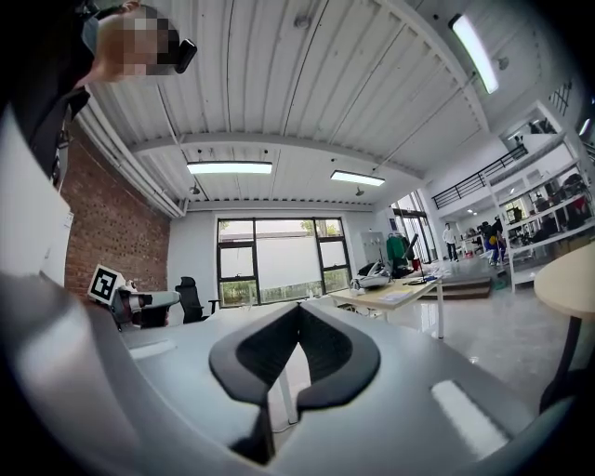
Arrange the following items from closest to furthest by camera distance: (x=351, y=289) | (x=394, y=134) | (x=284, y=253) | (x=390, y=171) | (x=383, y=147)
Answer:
(x=351, y=289)
(x=394, y=134)
(x=383, y=147)
(x=390, y=171)
(x=284, y=253)

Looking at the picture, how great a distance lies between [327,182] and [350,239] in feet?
5.990

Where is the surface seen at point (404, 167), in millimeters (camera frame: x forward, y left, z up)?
(2531, -2298, 1488)

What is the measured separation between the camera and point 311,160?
91.07 inches

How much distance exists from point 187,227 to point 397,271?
5.981m

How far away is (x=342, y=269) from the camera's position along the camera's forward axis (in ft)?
13.144

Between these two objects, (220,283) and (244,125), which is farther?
(220,283)

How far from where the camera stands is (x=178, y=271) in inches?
99.98

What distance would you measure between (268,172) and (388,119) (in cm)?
195.5

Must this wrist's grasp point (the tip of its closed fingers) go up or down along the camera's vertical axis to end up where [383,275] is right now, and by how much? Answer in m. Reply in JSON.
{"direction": "down", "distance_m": 0.411}

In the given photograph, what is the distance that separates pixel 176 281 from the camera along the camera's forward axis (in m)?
2.460

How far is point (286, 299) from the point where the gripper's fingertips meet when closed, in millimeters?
3590

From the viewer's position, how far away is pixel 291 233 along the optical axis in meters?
3.841

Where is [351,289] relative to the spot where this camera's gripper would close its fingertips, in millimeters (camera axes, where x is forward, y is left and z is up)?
(1293, -548, -534)

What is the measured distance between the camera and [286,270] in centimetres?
352.6

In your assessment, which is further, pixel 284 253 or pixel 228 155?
pixel 284 253

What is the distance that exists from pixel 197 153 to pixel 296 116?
1.561 m

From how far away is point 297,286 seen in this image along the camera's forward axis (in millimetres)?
3483

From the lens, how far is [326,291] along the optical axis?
12.094ft

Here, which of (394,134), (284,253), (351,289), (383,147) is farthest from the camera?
(284,253)

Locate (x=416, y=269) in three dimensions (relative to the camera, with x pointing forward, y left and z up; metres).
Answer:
(4.005, -3.973, -1.194)

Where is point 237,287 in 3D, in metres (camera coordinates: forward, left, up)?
(3.098, 1.536, -1.279)

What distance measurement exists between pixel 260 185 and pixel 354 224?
2922 mm

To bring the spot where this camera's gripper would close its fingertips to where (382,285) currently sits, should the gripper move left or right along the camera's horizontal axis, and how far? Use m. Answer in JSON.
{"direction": "right", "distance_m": 1.008}

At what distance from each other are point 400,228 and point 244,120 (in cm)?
576.3

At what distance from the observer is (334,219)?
4.402 metres

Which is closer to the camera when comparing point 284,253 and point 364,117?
point 364,117
